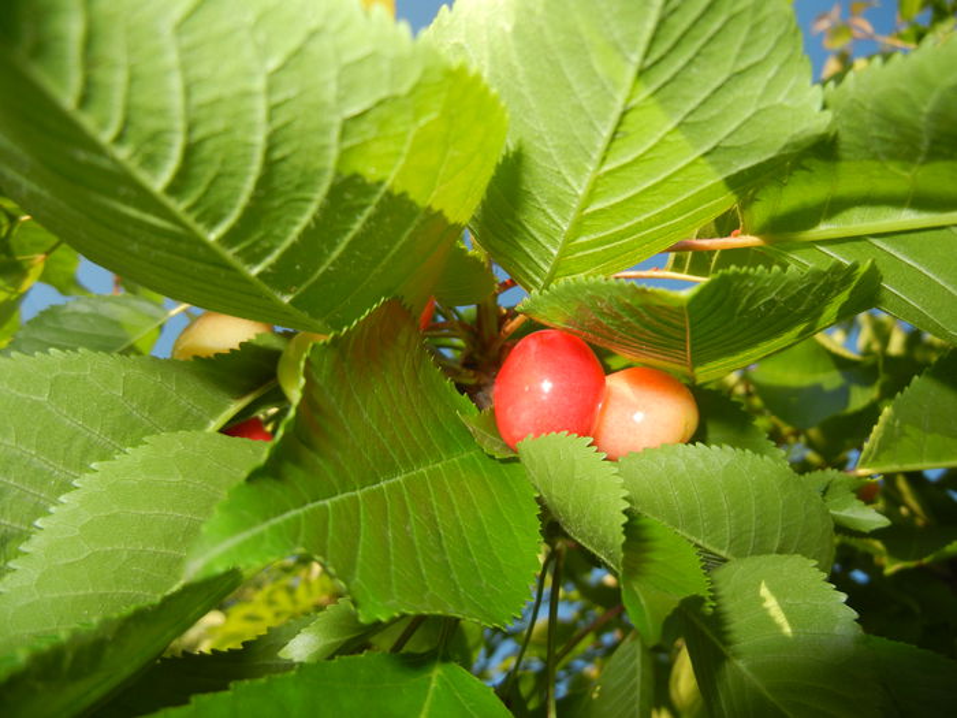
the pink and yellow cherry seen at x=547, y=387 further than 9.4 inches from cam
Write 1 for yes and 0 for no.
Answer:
0
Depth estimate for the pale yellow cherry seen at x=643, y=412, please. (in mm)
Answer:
186 millimeters.
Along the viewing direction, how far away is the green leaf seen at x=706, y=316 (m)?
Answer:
0.160 meters.
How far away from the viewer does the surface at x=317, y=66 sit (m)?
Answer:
0.133 meters.
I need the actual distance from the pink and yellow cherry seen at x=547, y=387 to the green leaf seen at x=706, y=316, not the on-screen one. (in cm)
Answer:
3.0 centimeters.
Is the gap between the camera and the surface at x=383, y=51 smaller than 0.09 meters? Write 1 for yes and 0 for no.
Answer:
0
